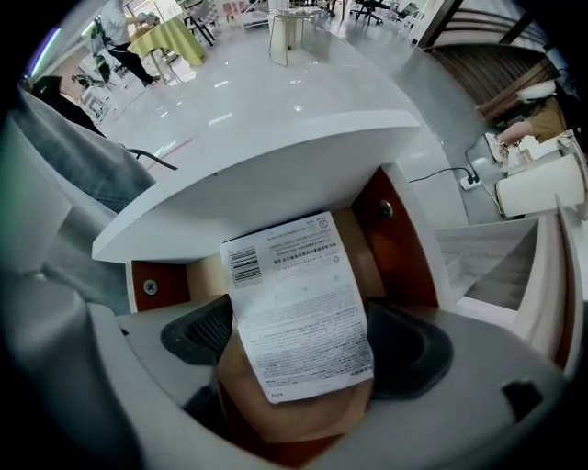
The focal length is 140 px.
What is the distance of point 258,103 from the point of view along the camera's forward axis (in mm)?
755

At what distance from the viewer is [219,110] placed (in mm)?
756

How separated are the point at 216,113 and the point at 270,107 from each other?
0.42 meters

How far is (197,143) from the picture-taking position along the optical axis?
0.74 meters

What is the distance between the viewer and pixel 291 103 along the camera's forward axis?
0.75 metres

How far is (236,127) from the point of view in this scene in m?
0.74

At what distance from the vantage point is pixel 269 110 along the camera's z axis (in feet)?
2.46

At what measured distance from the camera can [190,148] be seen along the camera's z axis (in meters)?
0.74

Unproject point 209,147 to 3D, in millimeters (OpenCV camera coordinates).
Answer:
(-574, -544, 735)

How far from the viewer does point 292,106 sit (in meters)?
0.75

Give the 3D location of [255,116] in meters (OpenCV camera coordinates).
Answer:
(-0.275, -0.761, 0.747)

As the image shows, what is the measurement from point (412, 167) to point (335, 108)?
24.59 inches
